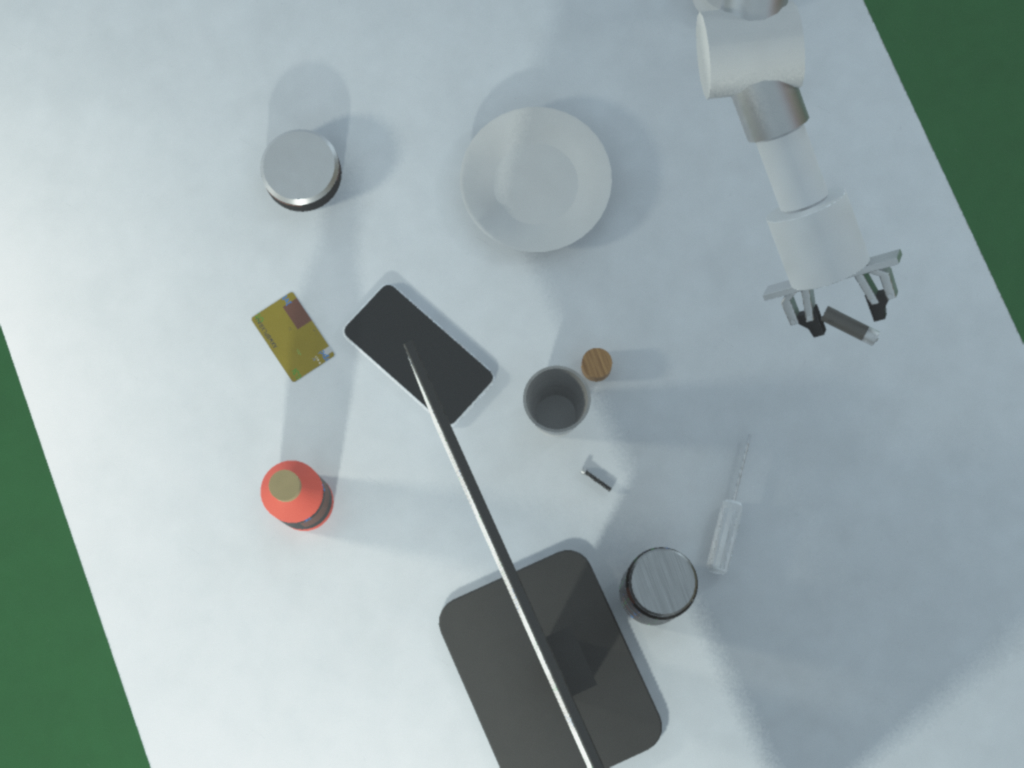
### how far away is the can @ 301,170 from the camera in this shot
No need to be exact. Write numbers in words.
Six feet.

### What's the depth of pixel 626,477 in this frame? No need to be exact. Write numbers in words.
Six feet.

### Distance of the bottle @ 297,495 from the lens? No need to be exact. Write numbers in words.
Five feet.

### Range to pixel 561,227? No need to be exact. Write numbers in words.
Six feet.

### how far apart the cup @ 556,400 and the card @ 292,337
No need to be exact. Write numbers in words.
One foot.

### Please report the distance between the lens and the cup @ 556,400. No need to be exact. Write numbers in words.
Six feet.

